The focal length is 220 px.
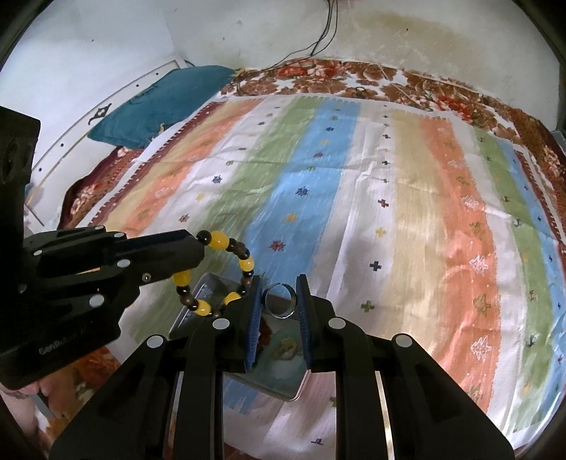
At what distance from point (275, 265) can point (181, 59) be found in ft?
4.41

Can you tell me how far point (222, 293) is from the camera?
0.25 m

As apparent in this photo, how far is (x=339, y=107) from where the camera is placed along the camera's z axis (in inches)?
21.98

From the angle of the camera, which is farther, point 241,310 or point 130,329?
point 130,329

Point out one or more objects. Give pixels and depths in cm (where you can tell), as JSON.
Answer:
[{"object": "bracelet", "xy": [219, 274]}, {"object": "silver open ring", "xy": [279, 301]}, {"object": "metal tin", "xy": [283, 385], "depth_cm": 19.5}, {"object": "teal pillow", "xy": [159, 103], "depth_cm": 63.9}]

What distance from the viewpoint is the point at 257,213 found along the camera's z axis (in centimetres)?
35.9

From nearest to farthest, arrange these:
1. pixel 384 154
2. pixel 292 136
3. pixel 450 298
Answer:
1. pixel 450 298
2. pixel 384 154
3. pixel 292 136

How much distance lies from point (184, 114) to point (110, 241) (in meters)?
0.82

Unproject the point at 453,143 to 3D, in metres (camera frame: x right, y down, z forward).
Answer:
(0.458, -0.237, 0.412)

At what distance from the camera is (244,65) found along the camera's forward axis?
0.87m

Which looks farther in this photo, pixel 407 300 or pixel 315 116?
pixel 315 116

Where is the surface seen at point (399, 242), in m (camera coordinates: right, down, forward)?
(0.168, 0.015, 0.280)

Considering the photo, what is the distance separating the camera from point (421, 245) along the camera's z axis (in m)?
0.27

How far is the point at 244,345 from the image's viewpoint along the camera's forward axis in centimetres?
7.0

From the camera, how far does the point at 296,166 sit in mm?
418

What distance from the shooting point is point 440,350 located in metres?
0.18

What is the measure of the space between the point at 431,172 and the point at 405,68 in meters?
0.65

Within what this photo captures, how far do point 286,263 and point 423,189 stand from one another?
0.28 m
